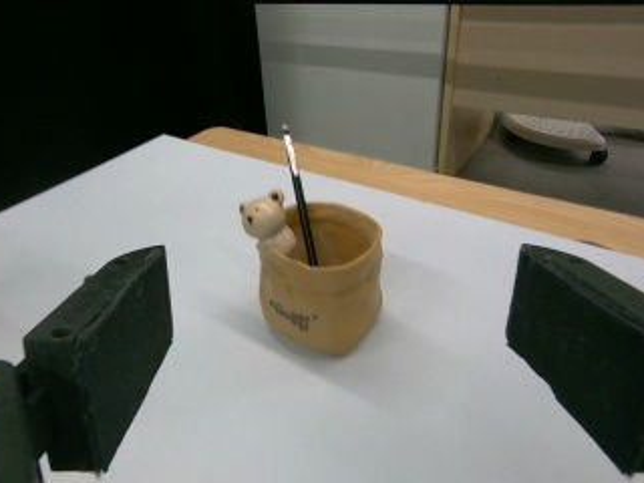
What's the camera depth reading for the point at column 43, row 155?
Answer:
Approx. 107 centimetres.
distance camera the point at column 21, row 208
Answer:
Approx. 48 centimetres.
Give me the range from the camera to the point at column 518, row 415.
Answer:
Approx. 25 centimetres.
